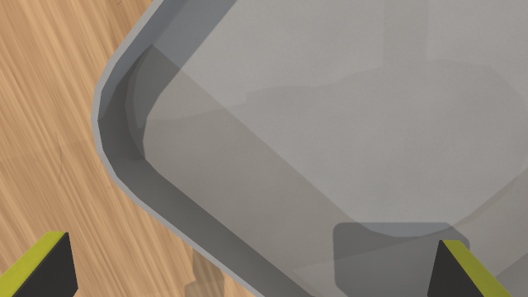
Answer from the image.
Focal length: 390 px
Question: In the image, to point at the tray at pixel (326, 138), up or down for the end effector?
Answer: up

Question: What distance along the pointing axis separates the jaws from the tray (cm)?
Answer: 7.2cm

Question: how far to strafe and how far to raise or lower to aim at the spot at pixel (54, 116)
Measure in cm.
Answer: 9.1cm left, then 1.9cm up

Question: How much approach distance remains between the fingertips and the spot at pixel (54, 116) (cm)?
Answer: 8.1cm

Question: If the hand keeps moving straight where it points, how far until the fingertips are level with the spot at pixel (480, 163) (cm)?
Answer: 6.8cm

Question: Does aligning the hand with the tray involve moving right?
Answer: yes

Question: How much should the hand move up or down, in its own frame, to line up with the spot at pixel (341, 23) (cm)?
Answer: 5.9cm up

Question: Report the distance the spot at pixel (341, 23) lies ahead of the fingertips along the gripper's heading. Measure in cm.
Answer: 7.4cm

